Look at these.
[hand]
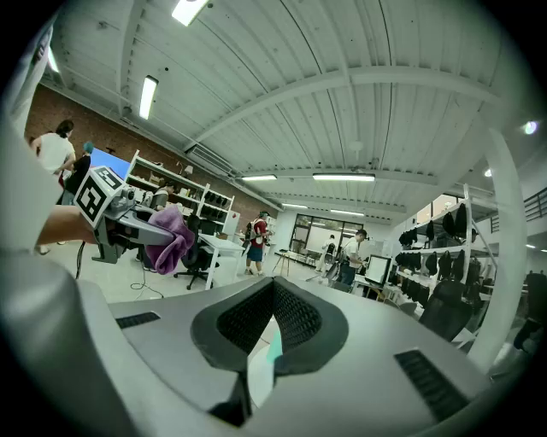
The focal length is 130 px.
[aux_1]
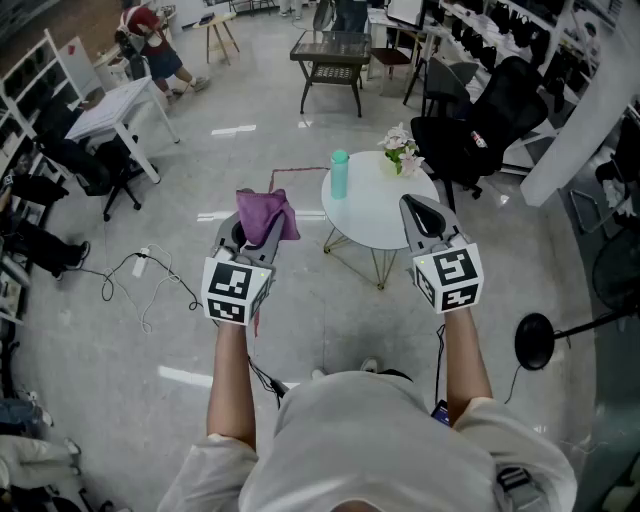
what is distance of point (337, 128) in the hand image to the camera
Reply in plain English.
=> Point (337, 128) in the hand image sits 1.67 meters from the camera.
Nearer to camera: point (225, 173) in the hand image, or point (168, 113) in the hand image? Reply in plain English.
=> For point (225, 173) in the hand image versus point (168, 113) in the hand image, closer to the camera is point (168, 113) in the hand image.
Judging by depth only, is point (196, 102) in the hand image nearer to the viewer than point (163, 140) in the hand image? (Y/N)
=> Y
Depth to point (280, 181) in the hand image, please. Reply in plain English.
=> Point (280, 181) in the hand image appears at a camera distance of 4.29 meters.
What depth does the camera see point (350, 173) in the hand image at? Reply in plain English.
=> The z-distance from the camera to point (350, 173) in the hand image is 2.13 meters.
